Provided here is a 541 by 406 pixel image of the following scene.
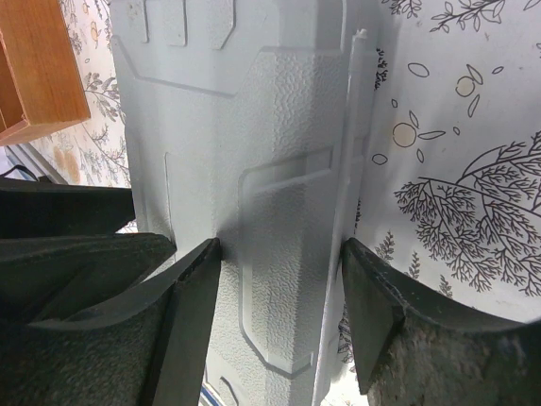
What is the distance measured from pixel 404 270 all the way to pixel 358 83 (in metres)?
0.080

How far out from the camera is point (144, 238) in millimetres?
169

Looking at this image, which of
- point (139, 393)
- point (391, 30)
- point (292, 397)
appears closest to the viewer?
point (139, 393)

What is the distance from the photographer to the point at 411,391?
0.221 feet

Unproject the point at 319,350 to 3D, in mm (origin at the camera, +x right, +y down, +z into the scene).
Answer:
(20, 59, 147)

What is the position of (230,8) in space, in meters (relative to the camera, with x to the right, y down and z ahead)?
(-0.011, -0.056, 0.106)

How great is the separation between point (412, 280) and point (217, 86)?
0.084 meters

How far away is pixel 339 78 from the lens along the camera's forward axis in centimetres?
10.3

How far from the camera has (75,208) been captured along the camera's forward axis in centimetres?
19.4

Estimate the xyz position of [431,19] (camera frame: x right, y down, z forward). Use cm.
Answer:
(5.1, -5.8, 11.4)

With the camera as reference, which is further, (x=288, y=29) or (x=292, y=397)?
(x=292, y=397)

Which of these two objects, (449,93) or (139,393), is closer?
(139,393)

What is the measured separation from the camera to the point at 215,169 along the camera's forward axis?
13.5 centimetres

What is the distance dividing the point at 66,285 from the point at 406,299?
5.36 inches

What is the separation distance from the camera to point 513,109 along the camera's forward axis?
0.105 meters

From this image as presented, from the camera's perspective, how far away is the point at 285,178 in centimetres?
11.5

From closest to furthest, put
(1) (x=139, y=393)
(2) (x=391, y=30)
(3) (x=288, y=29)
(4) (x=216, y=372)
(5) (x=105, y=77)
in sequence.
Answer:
(1) (x=139, y=393) → (3) (x=288, y=29) → (2) (x=391, y=30) → (4) (x=216, y=372) → (5) (x=105, y=77)

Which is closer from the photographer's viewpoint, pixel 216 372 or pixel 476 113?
pixel 476 113

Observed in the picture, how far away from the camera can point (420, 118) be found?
0.126 m

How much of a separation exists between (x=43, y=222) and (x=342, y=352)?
0.165 meters

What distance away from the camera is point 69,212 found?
0.194 m

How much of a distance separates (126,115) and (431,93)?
0.133 m

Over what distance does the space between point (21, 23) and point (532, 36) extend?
344 mm
